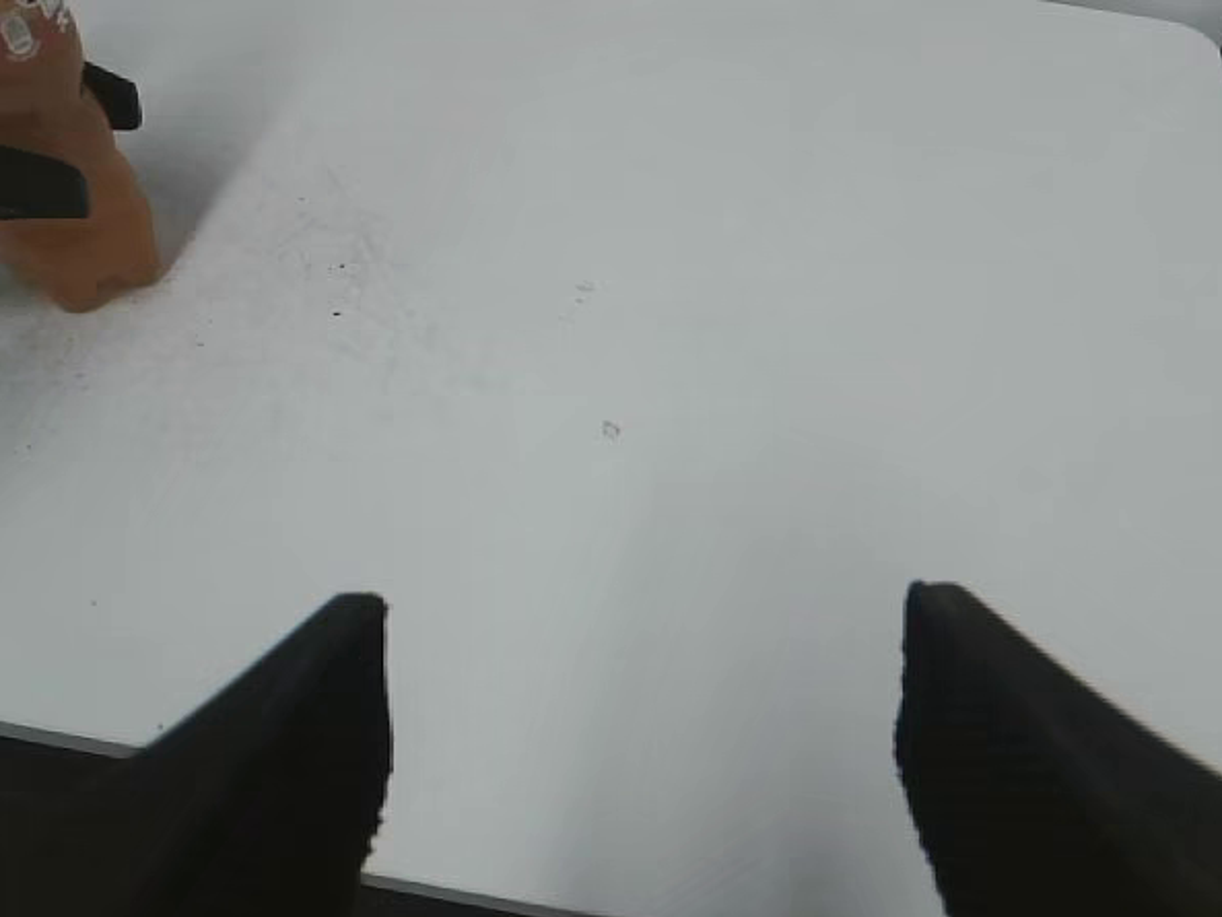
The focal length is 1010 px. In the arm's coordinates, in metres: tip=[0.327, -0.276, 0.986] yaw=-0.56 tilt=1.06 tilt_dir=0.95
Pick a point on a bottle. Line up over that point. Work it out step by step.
Bottle: at (106, 242)
Spot straight below the gripper: below the picture
Gap right in the picture ~ -0.195 m
Gap up in the picture ~ 0.268 m
Picture right, in the arm's axes = (cos(yaw), sin(yaw)) = (cos(-0.56), sin(-0.56)) = (0.847, -0.531)
Picture up, in the arm's axes = (-sin(yaw), cos(yaw)) = (0.531, 0.847)
Move = gap right * picture right + gap up * picture up = -0.195 * (0.847, -0.531) + 0.268 * (0.531, 0.847) = (-0.023, 0.331) m
Goal = tip + move = (0.327, -0.276) + (-0.023, 0.331) = (0.304, 0.055) m
Distance to move = sqrt((-0.023)**2 + 0.331**2) = 0.332 m
Lined up before moving (within 0.02 m)? 0.332 >= 0.02, so no
